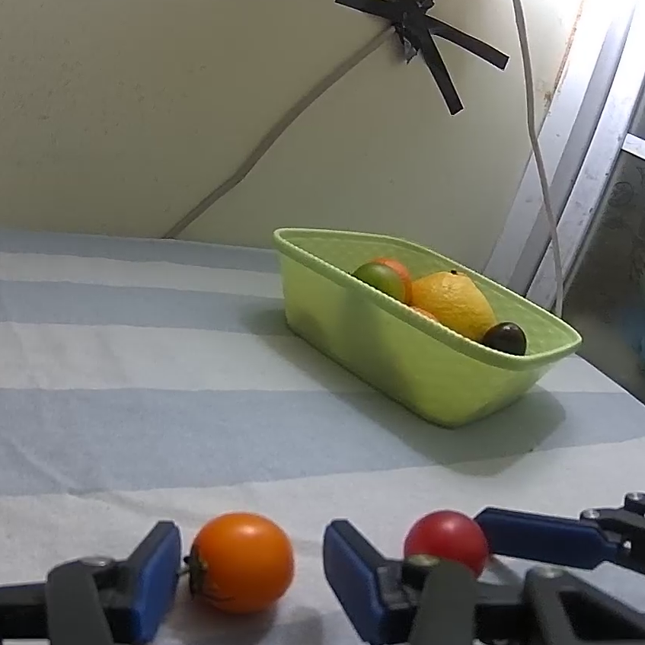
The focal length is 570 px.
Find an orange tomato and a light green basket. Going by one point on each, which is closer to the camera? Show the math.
Orange tomato: pixel (241, 562), depth ≈ 14.4 cm
Light green basket: pixel (419, 362), depth ≈ 26.9 cm
Depths: 14.4 < 26.9
Closer to the camera: orange tomato
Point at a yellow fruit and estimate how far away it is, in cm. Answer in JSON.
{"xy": [448, 297], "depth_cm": 30.6}
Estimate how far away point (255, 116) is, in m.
0.437
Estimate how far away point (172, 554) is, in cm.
13.7
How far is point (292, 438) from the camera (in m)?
0.240
